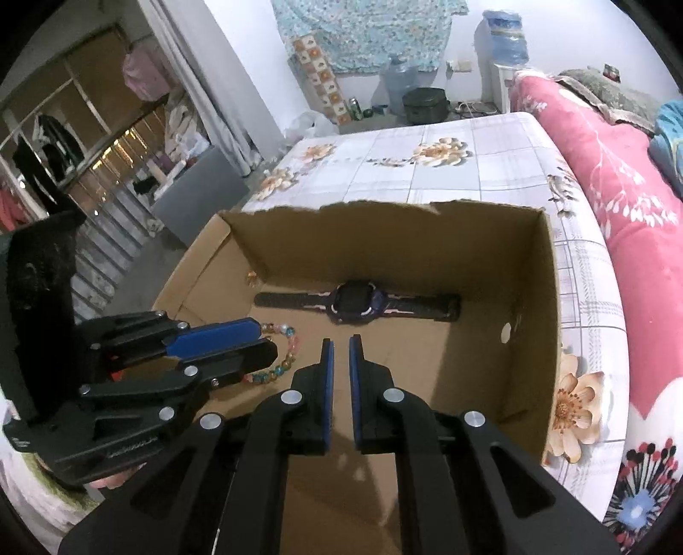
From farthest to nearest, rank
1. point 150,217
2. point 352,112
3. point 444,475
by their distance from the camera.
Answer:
point 150,217 → point 352,112 → point 444,475

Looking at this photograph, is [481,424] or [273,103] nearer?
[481,424]

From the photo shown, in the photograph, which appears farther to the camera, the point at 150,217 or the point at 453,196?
the point at 150,217

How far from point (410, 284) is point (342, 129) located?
1.871m

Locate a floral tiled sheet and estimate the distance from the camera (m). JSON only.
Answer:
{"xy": [448, 171], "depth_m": 0.334}

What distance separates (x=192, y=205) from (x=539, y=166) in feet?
5.260

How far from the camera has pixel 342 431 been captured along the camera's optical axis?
0.190 metres

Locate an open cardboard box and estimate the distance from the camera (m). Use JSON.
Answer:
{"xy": [551, 299], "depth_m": 0.094}

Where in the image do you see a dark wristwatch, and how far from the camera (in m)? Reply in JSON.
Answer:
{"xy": [357, 301], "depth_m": 0.240}

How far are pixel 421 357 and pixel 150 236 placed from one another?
2.602 meters

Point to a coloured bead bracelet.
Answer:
(282,363)

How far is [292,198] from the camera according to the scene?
44.4 cm

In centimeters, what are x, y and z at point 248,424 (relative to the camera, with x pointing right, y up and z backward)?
(-2.7, -4.3, -6.7)

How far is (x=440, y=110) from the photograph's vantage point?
1256mm

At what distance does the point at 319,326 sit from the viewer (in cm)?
25.6

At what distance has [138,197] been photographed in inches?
71.93

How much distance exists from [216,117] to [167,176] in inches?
20.28

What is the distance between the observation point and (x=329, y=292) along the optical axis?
267mm

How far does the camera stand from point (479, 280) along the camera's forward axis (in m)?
0.185

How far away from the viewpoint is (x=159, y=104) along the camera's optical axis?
1.651 m

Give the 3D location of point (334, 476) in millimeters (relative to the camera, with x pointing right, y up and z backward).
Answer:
(-4, -156, -167)
